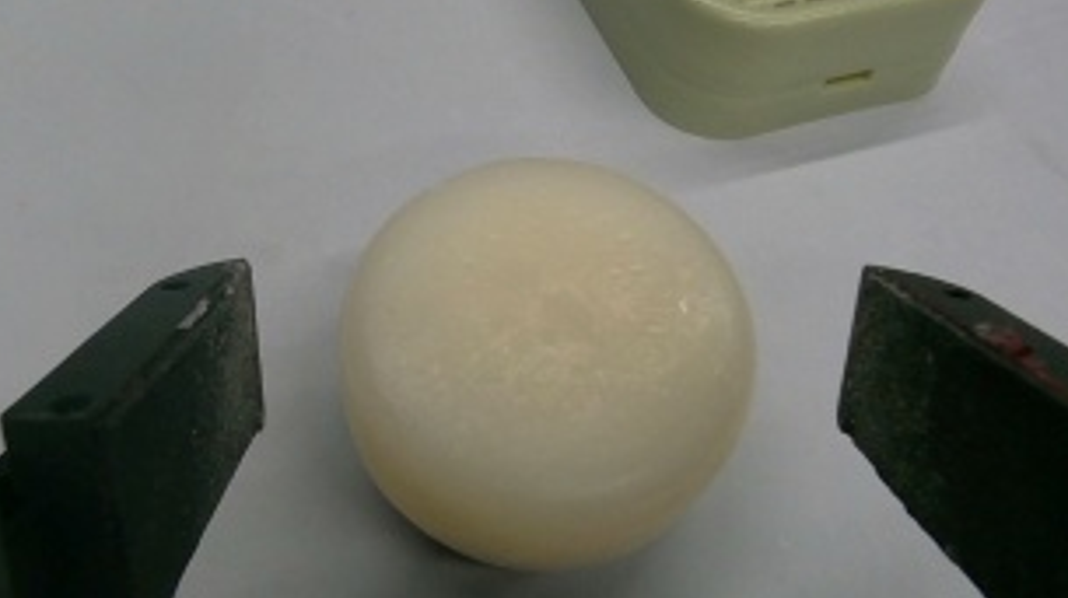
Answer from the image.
How wide must the gripper open to fit around the pale dome @ (544, 361)? Tell me briefly.
=> That'd be about 62 millimeters.
